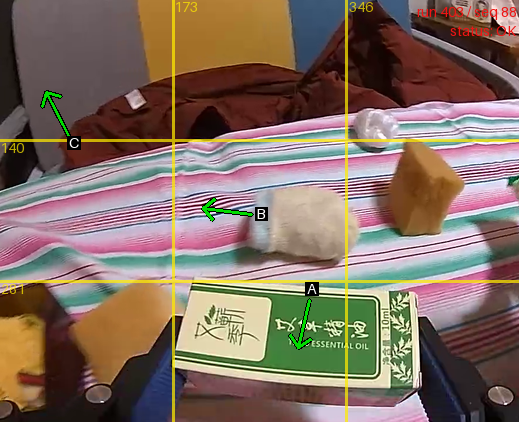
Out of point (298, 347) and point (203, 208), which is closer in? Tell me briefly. Between point (298, 347) and point (203, 208), the lens is nearest to point (298, 347).
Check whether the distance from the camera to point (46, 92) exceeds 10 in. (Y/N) Y
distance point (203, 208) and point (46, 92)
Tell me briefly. In the real scene, point (203, 208) and point (46, 92) are separated by 31.0 in, point to point.
